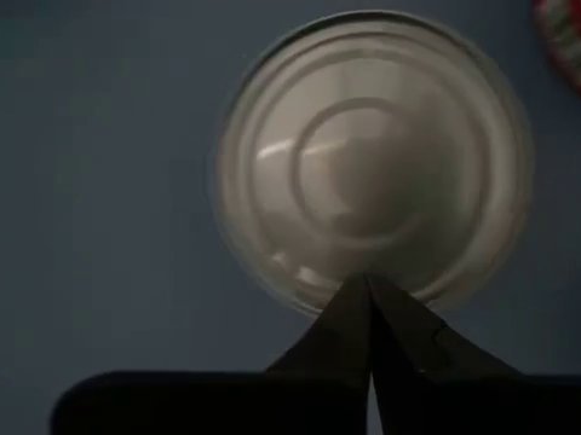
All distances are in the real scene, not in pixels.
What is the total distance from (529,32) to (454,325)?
106 millimetres

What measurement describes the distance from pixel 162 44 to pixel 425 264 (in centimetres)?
13.0

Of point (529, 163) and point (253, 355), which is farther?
point (253, 355)

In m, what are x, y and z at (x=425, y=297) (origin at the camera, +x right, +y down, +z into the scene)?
(0.040, 0.024, 0.113)

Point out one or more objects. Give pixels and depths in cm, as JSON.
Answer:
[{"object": "tin", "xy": [369, 157], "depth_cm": 11.4}]

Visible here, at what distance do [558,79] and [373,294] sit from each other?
103 mm

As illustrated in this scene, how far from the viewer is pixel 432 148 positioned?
0.361 feet

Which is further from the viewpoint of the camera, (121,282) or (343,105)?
(121,282)

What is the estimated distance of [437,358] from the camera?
0.06m

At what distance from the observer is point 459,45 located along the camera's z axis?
11.1 cm

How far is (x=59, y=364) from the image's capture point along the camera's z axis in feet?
0.61

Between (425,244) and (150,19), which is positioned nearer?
(425,244)

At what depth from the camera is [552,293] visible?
12.9 centimetres

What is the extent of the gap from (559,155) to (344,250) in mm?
82

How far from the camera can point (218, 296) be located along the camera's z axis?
0.16 metres

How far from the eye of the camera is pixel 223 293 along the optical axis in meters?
0.16

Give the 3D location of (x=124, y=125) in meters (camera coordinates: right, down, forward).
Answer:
(-0.068, -0.038, 0.166)

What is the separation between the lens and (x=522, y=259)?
131 millimetres
